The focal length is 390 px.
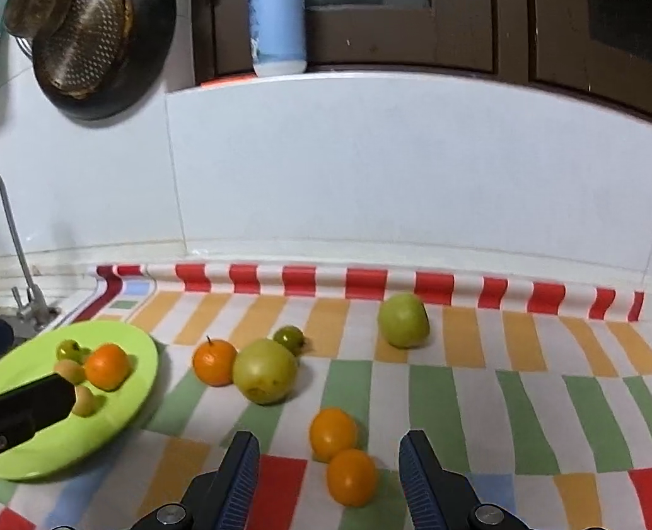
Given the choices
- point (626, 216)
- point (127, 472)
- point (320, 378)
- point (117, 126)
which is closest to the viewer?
point (127, 472)

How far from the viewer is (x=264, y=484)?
216 millimetres

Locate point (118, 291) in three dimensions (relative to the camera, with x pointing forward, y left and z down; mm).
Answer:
(486, 287, 27)

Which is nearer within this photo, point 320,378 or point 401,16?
point 320,378

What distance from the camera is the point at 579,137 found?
0.338 meters

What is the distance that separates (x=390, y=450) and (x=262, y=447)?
0.293 ft

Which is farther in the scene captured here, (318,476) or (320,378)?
(320,378)

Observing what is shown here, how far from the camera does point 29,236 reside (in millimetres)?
510

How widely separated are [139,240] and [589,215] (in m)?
0.556

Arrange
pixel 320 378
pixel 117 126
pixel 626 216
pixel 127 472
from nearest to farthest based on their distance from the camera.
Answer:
pixel 127 472
pixel 320 378
pixel 626 216
pixel 117 126

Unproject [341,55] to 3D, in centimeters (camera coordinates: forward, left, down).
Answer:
(41.5, -1.7, -25.1)

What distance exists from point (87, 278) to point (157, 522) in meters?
0.544

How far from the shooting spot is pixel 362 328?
0.381 meters

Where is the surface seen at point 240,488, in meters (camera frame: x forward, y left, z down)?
(0.086, 0.022, 0.056)

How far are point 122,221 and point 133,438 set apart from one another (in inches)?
12.62

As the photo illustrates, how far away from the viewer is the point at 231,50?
42.8cm

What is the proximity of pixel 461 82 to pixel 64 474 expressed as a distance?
0.488 meters

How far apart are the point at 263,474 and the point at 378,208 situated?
291mm

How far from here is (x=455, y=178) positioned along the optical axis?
38.7 cm

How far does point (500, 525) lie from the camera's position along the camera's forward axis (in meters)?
0.061

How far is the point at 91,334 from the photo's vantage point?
0.362 meters

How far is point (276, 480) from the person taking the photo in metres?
0.219

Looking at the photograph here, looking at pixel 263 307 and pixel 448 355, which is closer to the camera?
pixel 448 355
